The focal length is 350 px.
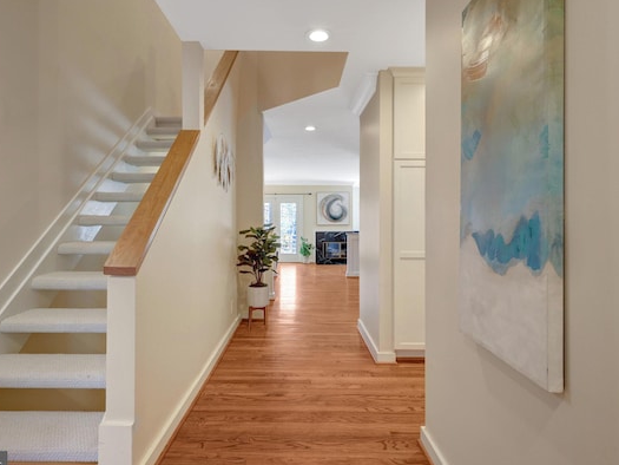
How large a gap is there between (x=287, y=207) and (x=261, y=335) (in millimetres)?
7514

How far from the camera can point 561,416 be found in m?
0.88

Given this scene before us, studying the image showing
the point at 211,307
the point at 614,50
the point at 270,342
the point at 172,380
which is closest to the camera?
the point at 614,50

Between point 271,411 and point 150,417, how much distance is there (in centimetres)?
80

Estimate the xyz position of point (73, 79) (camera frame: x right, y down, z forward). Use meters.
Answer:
(-1.76, -1.14, 2.59)

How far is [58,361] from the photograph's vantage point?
1796 mm

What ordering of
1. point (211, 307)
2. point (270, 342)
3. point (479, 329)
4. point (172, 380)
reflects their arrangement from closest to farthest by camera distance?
point (479, 329)
point (172, 380)
point (211, 307)
point (270, 342)

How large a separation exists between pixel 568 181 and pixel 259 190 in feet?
12.4

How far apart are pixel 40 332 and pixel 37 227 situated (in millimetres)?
693

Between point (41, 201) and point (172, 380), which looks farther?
point (41, 201)

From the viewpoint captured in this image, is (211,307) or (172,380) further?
(211,307)

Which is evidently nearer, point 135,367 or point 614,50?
point 614,50

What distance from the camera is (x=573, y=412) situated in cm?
84

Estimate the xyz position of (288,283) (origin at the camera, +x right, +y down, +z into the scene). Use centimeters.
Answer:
(-43, 101, 699)

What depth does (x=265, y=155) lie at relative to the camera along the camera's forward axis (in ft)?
21.8

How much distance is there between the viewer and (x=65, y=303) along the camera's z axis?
8.07 ft

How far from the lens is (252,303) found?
12.7 ft

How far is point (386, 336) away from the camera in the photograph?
9.83 ft

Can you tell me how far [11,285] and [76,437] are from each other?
3.47 feet

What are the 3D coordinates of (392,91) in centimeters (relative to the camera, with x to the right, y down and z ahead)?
(68, -117, 294)

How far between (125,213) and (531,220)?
304cm

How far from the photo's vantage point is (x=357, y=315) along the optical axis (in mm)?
4577

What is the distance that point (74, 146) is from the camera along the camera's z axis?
2626 millimetres
